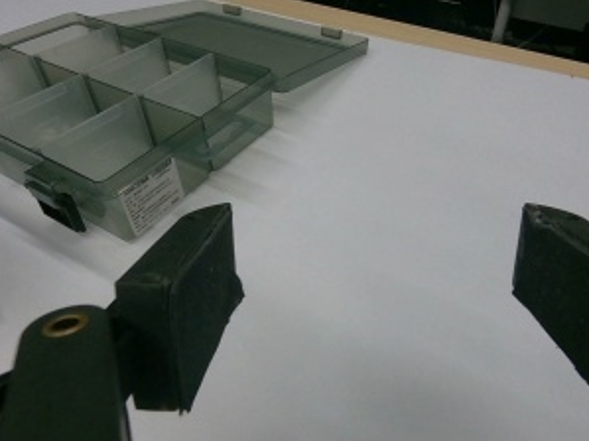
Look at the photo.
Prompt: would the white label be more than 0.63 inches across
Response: Yes.

